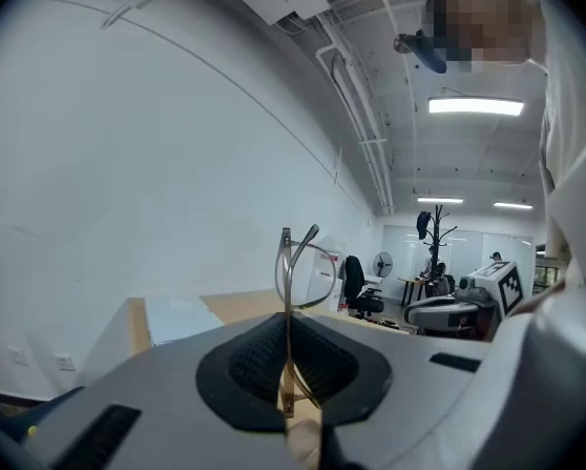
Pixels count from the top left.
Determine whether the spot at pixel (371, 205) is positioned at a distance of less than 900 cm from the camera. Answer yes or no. Yes
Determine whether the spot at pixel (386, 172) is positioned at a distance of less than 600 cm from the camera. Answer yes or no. Yes
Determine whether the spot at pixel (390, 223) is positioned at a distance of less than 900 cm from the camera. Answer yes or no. Yes
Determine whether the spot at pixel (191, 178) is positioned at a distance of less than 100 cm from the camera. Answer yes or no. Yes
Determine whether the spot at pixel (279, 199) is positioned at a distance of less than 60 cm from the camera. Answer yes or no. No
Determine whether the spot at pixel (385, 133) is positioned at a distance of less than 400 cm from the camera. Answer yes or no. Yes
